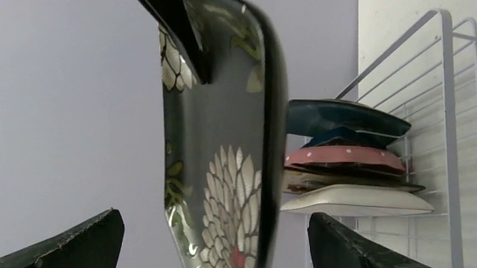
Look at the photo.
Operator: Of the two upright gridlines in a rule-of-thirds overlay, which one, left or right, is closer to the white plate seen at <353, 200>?
Robot: right
Operator: Does the part of the rack seen at <451, 103> lie within pixel columns 0 to width / 2?
Robot: no
